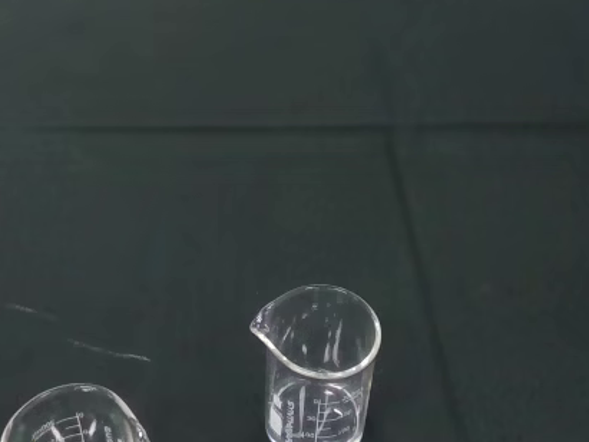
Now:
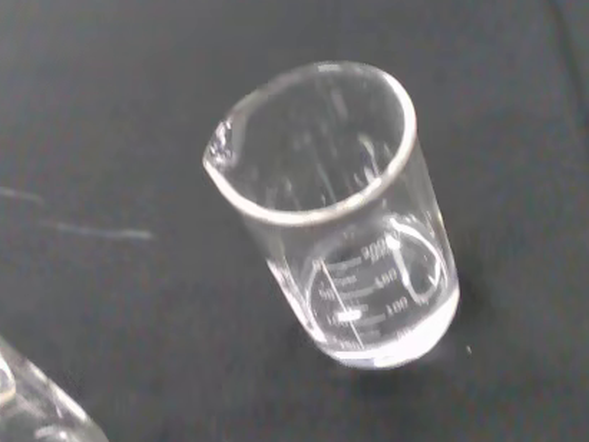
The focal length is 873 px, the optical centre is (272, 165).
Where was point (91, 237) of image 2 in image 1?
[106, 354]
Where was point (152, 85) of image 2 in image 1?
[143, 247]
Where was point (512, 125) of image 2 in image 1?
[391, 325]
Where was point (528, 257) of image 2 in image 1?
[401, 409]
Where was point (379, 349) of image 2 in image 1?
out of view
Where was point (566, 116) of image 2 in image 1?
[422, 326]
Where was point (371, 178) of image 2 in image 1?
[332, 350]
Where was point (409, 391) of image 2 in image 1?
out of view
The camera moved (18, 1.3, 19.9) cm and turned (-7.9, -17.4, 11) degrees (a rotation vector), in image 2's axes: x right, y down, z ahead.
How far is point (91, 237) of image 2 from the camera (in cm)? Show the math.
In image 1: (106, 354)
Lens distortion: small
Without the rotation = (106, 354) rotated by (7.9, 17.4, -11) degrees = (400, 232)
Shift in x = 400 - 91 = 309 px
Pixels from centre = 400 - 272 = 128 px
Depth = (focal length × move right - pixels from centre × move ahead) / shift = (873 × 18 - 128 × 19.9) / 309 = (15714 - 2547.2) / 309 = 13166.8 / 309 = 42.6 cm
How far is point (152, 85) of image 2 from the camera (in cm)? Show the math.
In image 1: (143, 247)
Lens distortion: small
Without the rotation = (143, 247) rotated by (7.9, 17.4, -11) degrees = (415, 124)
Shift in x = 415 - 152 = 263 px
Pixels from centre = 415 - 272 = 143 px
Depth = (focal length × move right - pixels from centre × move ahead) / shift = (873 × 18 - 143 × 19.9) / 263 = (15714 - 2845.7) / 263 = 12868.3 / 263 = 48.9 cm
